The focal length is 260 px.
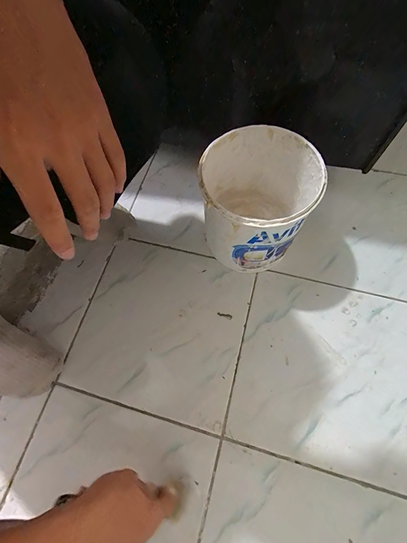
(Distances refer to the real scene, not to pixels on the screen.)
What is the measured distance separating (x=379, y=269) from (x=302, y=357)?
23.1 centimetres

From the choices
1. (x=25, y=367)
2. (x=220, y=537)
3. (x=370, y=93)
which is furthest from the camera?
(x=25, y=367)

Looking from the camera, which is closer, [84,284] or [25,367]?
[25,367]

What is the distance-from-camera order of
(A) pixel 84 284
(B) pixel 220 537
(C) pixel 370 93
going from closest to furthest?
(C) pixel 370 93 < (B) pixel 220 537 < (A) pixel 84 284

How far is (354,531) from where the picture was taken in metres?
0.368

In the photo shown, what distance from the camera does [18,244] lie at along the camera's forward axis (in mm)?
424

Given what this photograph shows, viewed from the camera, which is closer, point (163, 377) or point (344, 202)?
point (163, 377)

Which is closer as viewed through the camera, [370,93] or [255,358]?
[370,93]

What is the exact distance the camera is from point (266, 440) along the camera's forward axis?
411 mm

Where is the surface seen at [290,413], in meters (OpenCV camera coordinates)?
(0.141, 0.229, 0.424)

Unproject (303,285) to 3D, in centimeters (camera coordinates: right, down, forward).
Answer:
(19.0, 2.6, 49.8)

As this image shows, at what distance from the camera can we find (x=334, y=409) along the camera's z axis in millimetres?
419

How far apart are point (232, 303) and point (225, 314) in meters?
0.024

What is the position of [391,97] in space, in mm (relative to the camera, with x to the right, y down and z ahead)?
(189, -175, 264)

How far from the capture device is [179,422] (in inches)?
16.71

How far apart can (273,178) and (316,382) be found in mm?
364

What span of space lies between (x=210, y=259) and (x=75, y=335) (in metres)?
0.289

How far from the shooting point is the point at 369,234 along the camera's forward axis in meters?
0.543

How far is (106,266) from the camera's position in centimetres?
54.4

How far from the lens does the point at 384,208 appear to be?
1.819 feet

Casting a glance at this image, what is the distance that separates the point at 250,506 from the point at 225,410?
128 millimetres

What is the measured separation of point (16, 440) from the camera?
42.7cm

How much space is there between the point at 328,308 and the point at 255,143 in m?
0.321
